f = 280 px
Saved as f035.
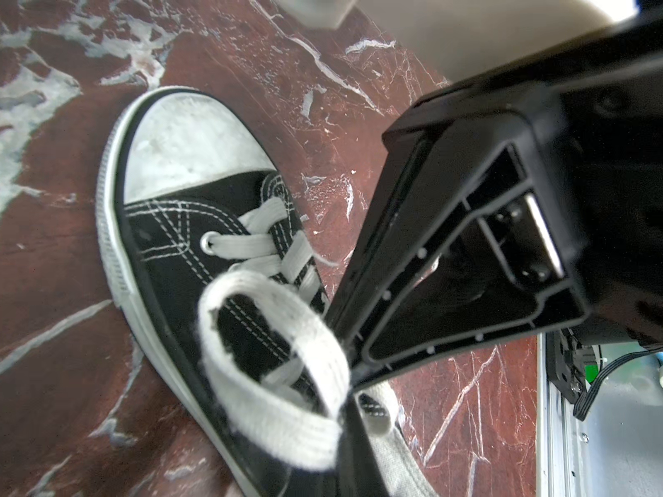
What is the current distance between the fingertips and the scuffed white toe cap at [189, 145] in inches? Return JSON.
{"result_in": 4.5}
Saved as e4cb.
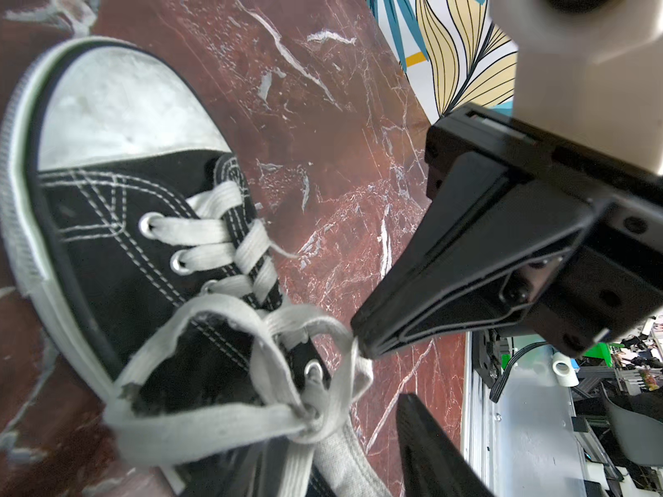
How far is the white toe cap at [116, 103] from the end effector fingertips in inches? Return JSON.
{"result_in": 5.1}
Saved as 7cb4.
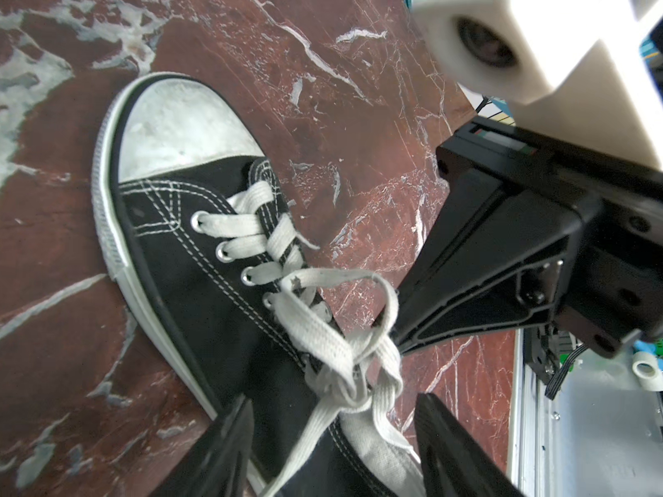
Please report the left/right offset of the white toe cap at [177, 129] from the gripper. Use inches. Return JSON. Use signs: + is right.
{"right_in": -2.8}
